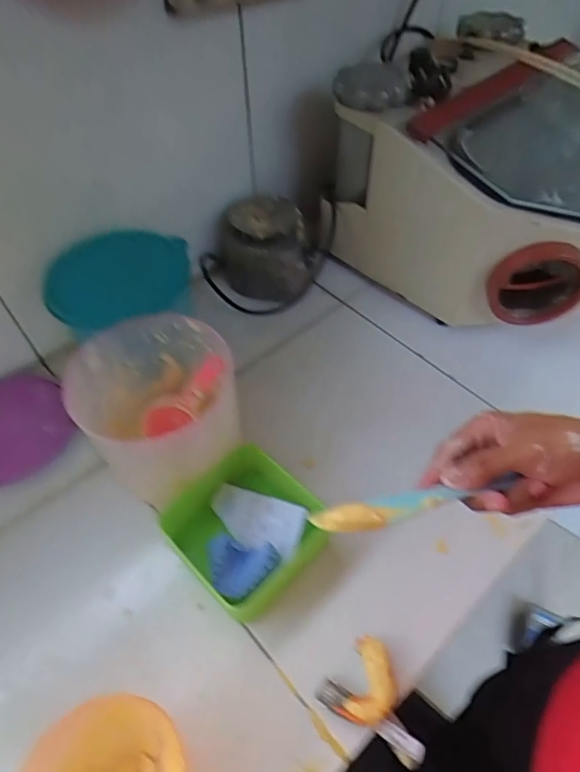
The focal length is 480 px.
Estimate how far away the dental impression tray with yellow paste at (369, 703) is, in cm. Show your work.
Endpoints: (323, 683), (423, 760)
Real size ~ 11.2 cm
Size in pixels = sqrt((423 - 323)**2 + (760 - 683)**2) = 126 px
Distance = focal length * real size / size in pixels = 480 * 11.2 / 126 = 42.7 cm
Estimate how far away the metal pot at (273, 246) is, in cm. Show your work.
Endpoints: (199, 257), (328, 256)
Real size ~ 19.8 cm
Size in pixels = sqrt((328 - 199)**2 + (257 - 256)**2) = 129 px
Distance = focal length * real size / size in pixels = 480 * 19.8 / 129 = 73.7 cm
